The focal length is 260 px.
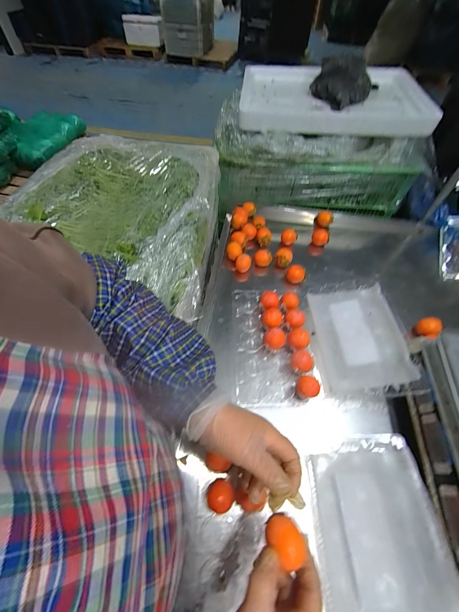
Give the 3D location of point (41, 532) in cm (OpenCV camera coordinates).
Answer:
(-8.8, 10.6, 12.1)

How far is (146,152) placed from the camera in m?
0.71

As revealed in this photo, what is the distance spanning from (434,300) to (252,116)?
66.3 cm

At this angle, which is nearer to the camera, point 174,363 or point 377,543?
point 174,363

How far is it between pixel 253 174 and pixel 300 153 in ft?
0.46

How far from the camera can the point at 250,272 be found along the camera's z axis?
2.175 ft

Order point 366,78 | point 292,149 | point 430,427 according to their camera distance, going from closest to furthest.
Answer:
point 430,427 → point 292,149 → point 366,78

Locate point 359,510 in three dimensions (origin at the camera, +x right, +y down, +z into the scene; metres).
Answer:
(0.184, 0.289, 0.368)

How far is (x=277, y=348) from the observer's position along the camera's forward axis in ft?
1.61

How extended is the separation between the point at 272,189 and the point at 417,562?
2.706 ft

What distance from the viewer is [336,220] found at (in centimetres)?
75.6

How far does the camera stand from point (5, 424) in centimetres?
13.9

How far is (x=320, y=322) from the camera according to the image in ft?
1.73

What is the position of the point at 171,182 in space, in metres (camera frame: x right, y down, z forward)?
(-0.125, -0.266, 0.559)

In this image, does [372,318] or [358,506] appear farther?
[372,318]

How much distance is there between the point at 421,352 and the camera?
43.7 cm

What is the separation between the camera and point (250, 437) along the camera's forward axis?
0.27 metres

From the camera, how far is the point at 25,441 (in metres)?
0.14

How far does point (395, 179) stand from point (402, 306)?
0.41 meters

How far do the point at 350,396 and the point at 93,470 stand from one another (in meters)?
0.41

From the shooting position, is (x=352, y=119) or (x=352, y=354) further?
(x=352, y=119)

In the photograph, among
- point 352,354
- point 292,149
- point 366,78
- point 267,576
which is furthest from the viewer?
point 366,78

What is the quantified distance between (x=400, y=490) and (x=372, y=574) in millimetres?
106
